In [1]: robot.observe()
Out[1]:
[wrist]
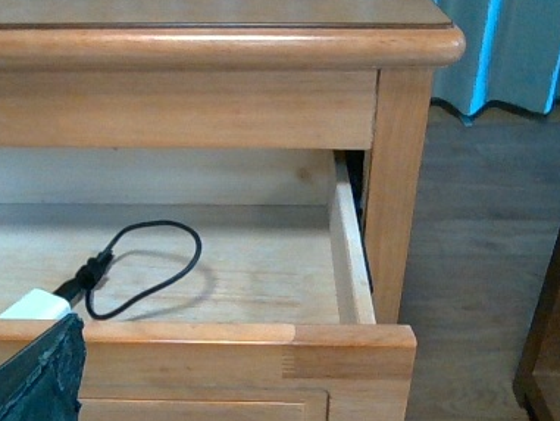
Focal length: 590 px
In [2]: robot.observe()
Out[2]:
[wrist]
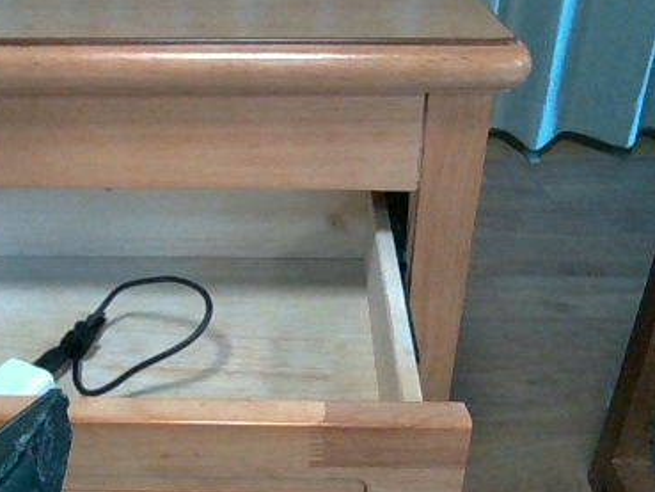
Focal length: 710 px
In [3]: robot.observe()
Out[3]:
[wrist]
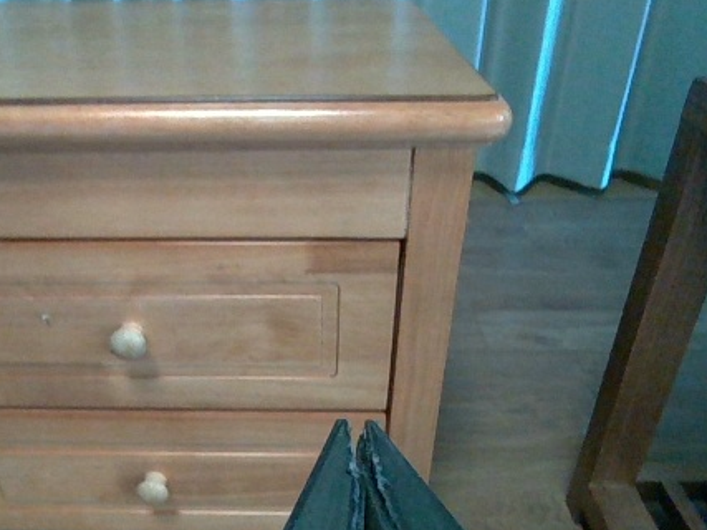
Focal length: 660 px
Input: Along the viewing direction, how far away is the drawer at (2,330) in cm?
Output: 44.3 centimetres.
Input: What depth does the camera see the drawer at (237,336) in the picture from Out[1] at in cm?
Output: 27.2 centimetres.
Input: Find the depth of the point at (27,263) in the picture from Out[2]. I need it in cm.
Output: 54.3 centimetres.
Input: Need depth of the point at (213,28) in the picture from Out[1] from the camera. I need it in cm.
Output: 37.0 centimetres.
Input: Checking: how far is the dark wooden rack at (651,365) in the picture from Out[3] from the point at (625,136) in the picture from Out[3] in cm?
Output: 86.5 centimetres.
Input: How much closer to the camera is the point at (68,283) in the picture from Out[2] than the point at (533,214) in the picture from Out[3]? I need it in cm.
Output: 84.0 centimetres.
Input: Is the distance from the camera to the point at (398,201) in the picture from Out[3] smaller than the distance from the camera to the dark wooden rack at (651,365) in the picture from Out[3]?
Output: Yes.
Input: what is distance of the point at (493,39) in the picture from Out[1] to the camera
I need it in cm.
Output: 129.2 centimetres.
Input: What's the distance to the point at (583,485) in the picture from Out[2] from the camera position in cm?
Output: 73.4 centimetres.
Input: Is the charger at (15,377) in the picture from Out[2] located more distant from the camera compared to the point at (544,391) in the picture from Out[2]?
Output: No.
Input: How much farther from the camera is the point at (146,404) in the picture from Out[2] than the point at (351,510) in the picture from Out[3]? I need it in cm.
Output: 19.5 centimetres.
